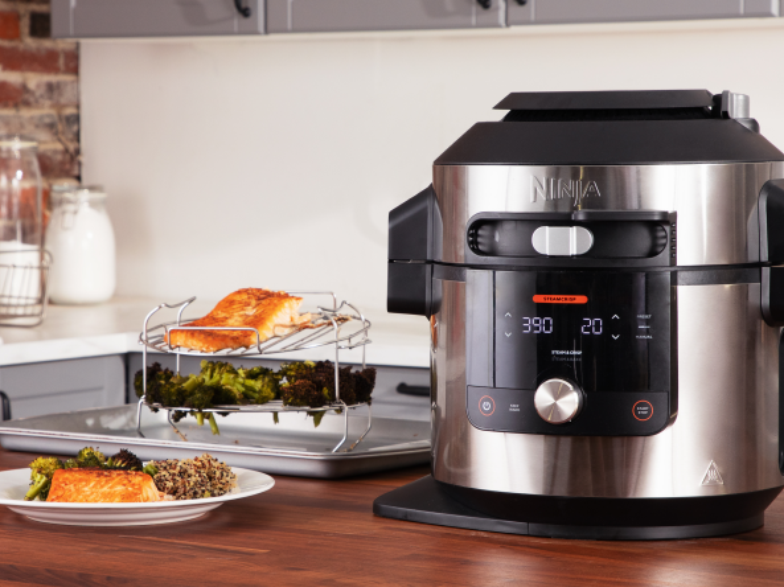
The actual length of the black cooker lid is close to 0.27 m.
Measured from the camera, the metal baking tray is 1.86 m away.
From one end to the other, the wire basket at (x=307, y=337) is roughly 0.23 m.
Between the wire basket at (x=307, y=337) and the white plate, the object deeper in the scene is the wire basket.
